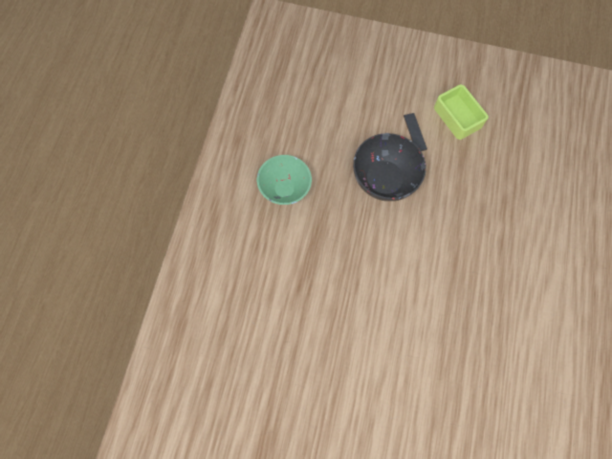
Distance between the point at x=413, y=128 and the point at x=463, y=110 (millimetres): 91 millimetres
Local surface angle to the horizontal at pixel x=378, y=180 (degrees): 0°
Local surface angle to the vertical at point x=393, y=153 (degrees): 43°
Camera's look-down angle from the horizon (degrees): 70°
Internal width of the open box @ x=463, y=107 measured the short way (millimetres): 44 millimetres
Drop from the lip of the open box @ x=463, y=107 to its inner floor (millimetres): 24 millimetres
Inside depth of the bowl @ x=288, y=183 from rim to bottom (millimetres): 32 millimetres
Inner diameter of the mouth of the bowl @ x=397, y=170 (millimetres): 104 millimetres
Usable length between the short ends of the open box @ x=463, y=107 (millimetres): 66 millimetres
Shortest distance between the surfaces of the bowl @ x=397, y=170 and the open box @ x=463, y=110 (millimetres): 88 millimetres
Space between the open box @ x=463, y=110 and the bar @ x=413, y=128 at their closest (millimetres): 36 millimetres
